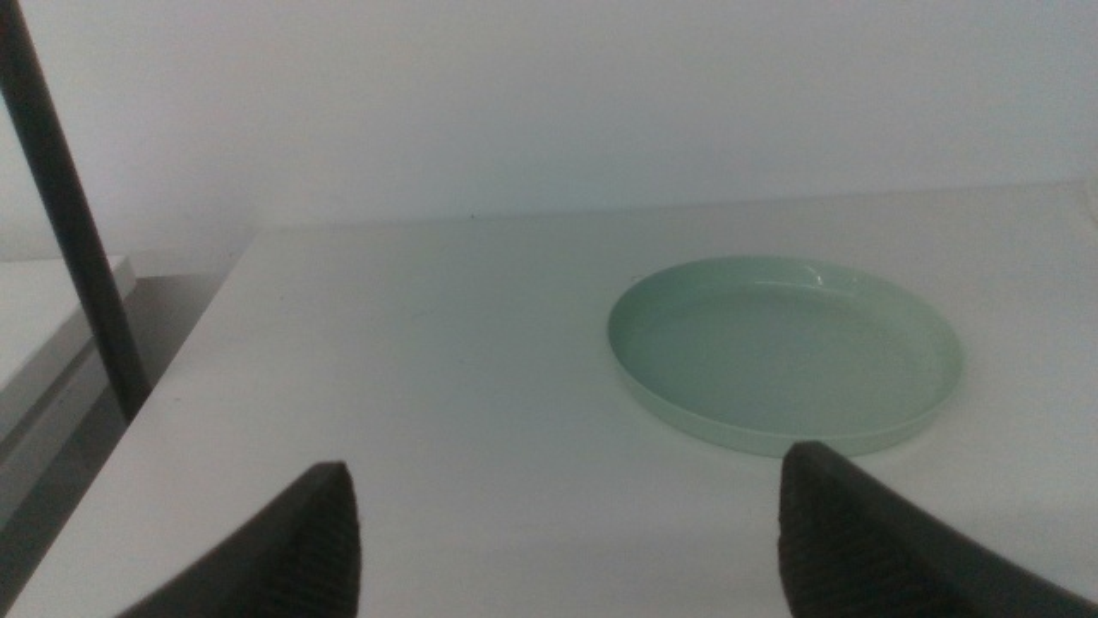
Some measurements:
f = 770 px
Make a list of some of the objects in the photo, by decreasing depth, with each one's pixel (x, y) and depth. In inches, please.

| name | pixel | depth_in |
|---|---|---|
| green round tray | [754, 354] | 17.2 |
| black metal pole | [36, 122] | 13.8 |

